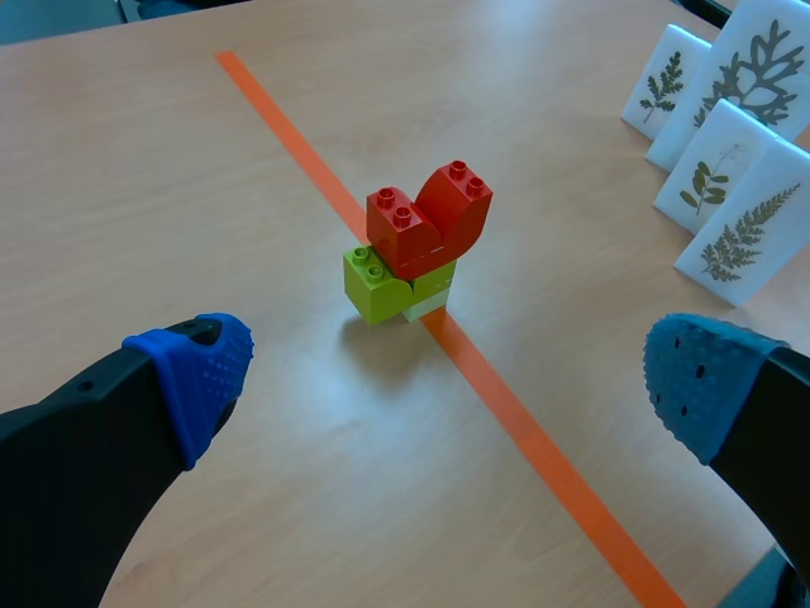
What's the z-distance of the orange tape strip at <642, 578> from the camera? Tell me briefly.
It's about 26 cm away.
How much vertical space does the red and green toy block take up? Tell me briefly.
Its top is 10 cm up.
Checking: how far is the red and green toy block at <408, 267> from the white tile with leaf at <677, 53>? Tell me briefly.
It comes to 35 cm.
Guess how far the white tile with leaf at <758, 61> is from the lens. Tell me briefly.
It's 36 cm away.
